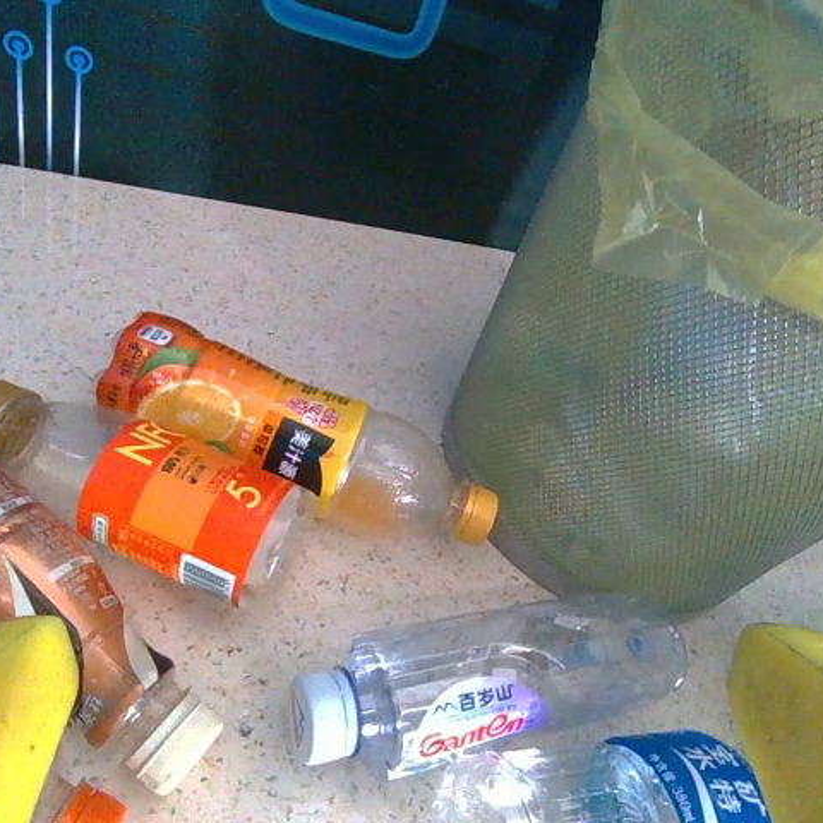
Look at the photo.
If this image were rotated 180 degrees, on which side of the juice bottle at x=381, y=479 would the orange-label bottle at x=168, y=501 be, right or left?
=> Right.
For an arm entering from the left edge of the camera's view, which of the orange-label bottle at x=168, y=501 or the juice bottle at x=381, y=479 is first in line?
=> The orange-label bottle.
